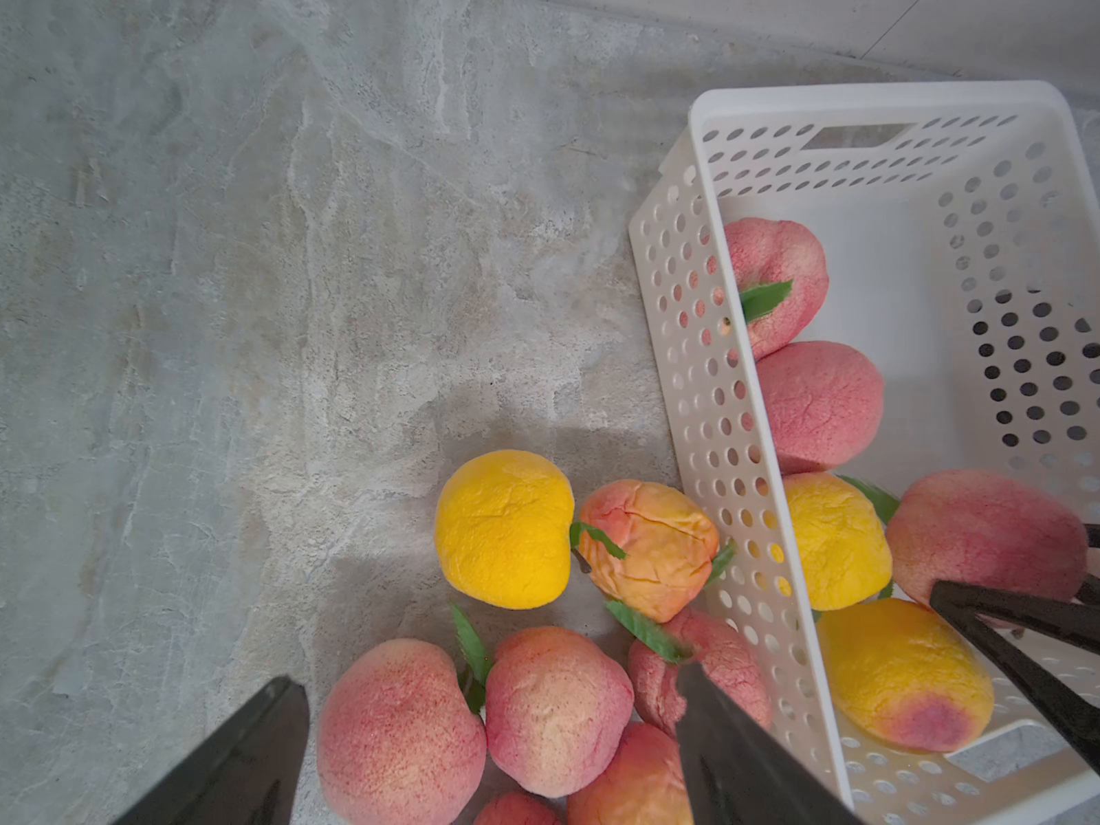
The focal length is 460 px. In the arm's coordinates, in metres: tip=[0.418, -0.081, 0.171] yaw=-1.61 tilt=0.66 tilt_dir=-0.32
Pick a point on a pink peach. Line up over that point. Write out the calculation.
Pink peach: at (980, 535)
Where the gripper would land: (435, 578)
Offset right in the picture ~ 0.262 m
Offset up in the picture ~ 0.022 m
Picture right, in the arm's axes = (cos(yaw), sin(yaw)) = (cos(-1.61), sin(-1.61)) = (-0.039, -0.999)
Picture up, in the arm's axes = (-sin(yaw), cos(yaw)) = (0.999, -0.039)
Move = offset right * picture right + offset up * picture up = 0.262 * (-0.039, -0.999) + 0.022 * (0.999, -0.039) = (0.012, -0.263) m
New position = tip + move = (0.418, -0.081) + (0.012, -0.263) = (0.430, -0.344) m
Length of the move = sqrt(0.012**2 + (-0.263)**2) = 0.263 m
Already lined up (within 0.02 m)? 0.263 >= 0.02, so no
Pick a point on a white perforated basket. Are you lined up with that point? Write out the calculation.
White perforated basket: at (854, 96)
Where the gripper would land: (435, 578)
Offset right in the picture ~ 0.194 m
Offset up in the picture ~ 0.224 m
Picture right, in the arm's axes = (cos(yaw), sin(yaw)) = (cos(-1.61), sin(-1.61)) = (-0.039, -0.999)
Picture up, in the arm's axes = (-sin(yaw), cos(yaw)) = (0.999, -0.039)
Move = offset right * picture right + offset up * picture up = 0.194 * (-0.039, -0.999) + 0.224 * (0.999, -0.039) = (0.216, -0.203) m
New position = tip + move = (0.418, -0.081) + (0.216, -0.203) = (0.634, -0.284) m
Length of the move = sqrt(0.216**2 + (-0.203)**2) = 0.296 m
Lined up (within 0.02 m)? 0.296 >= 0.02, so no
